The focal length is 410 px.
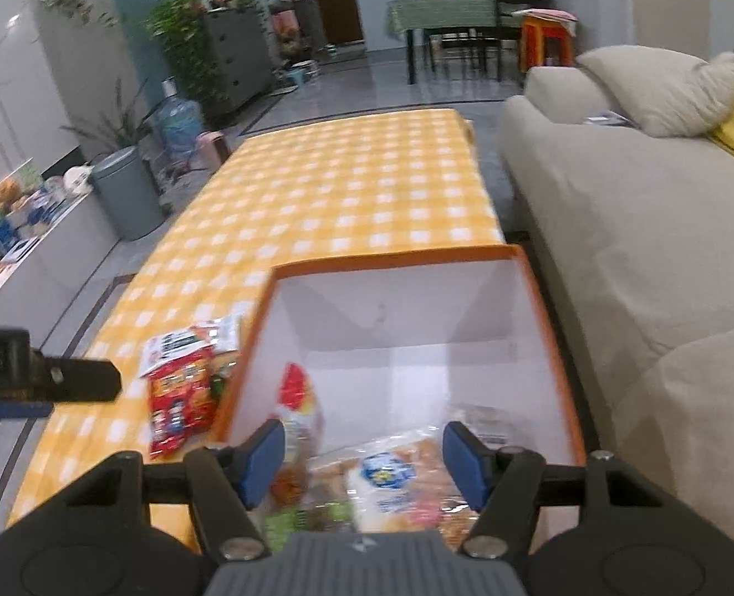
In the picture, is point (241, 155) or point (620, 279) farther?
point (241, 155)

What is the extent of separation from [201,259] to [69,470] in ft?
1.25

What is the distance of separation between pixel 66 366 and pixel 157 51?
304.5 cm

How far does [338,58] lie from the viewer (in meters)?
4.52

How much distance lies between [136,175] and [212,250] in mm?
1300

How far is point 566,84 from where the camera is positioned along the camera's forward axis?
0.93 meters

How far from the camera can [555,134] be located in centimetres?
85.4

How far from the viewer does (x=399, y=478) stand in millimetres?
270

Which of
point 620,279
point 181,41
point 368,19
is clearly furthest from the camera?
point 368,19

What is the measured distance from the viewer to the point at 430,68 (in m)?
3.33

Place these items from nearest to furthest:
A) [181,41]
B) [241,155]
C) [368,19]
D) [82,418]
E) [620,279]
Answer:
1. [82,418]
2. [620,279]
3. [241,155]
4. [181,41]
5. [368,19]

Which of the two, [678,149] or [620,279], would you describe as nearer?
[620,279]

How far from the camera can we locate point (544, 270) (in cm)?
82.7

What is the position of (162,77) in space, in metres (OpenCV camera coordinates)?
(-1.396, -1.550, 2.319)

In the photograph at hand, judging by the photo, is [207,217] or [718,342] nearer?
[718,342]

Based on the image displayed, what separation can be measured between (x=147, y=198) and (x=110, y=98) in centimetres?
87.7

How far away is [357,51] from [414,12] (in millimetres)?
2332

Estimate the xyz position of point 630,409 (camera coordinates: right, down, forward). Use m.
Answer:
(0.339, 0.136, 0.439)

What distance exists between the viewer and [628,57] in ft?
2.71

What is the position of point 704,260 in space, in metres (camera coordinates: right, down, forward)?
(0.484, -0.065, 0.448)

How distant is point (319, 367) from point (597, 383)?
0.42m

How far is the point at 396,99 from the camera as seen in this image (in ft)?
8.87

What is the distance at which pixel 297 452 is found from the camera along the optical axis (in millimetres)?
264
